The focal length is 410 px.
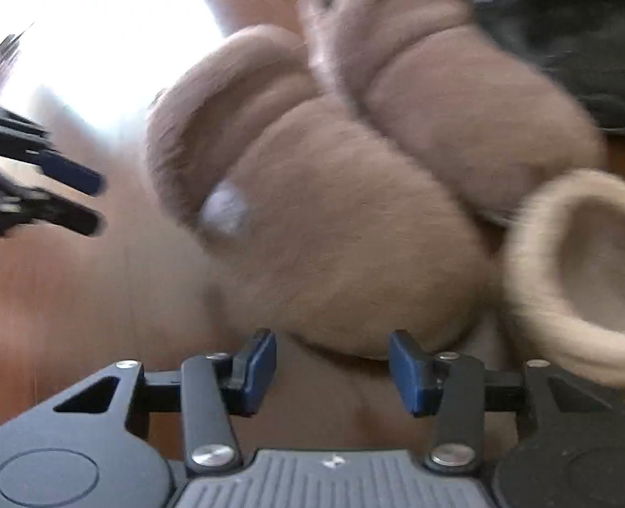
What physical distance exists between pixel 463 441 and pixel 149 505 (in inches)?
2.08

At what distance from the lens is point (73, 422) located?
65 mm

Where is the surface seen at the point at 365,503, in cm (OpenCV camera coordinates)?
(0.7, 3.7, 5.2)

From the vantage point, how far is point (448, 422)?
0.227ft

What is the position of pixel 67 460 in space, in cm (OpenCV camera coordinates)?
(-4.3, 3.5, 5.4)

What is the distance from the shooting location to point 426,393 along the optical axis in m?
0.09

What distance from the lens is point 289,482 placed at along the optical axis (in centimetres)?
5.7

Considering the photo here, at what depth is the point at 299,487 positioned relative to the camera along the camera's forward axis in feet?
0.18

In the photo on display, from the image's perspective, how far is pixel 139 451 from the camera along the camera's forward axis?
0.196 feet

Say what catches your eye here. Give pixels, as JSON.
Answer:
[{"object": "black fuzzy shoe", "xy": [597, 39]}]

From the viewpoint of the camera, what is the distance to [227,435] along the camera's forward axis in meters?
0.07

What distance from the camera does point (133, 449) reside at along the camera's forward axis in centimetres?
6.0
